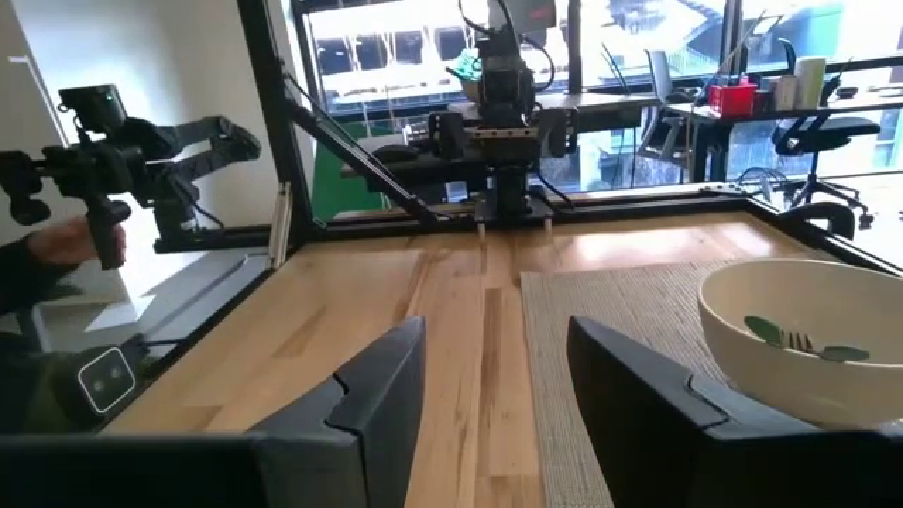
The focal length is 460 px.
Depth-wise, along the approach, the white bowl at (828, 301) lies in front of the fingers by 9 inches.
In the left-right direction, the white bowl at (828, 301) is displaced from the claw by 11 inches right.
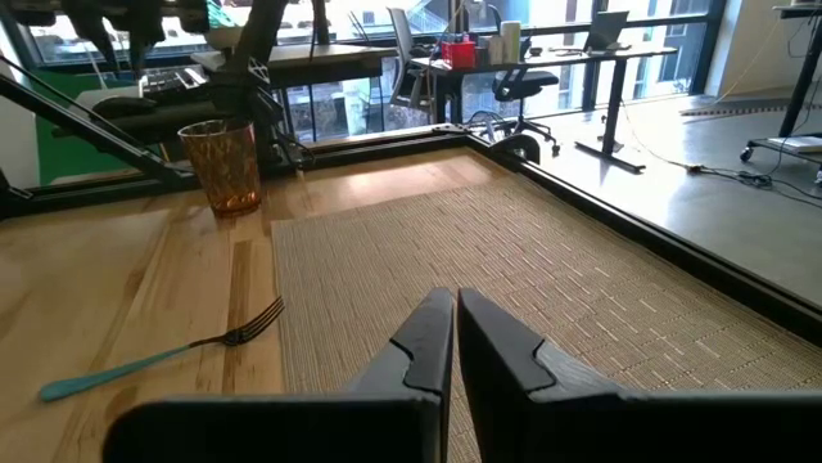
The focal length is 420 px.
Depth-wise, along the approach, the blue handle at (58, 390) lies in front of the fingers by 6 inches.
In the left-right direction, the blue handle at (58, 390) is displaced from the claw by 10 inches left.
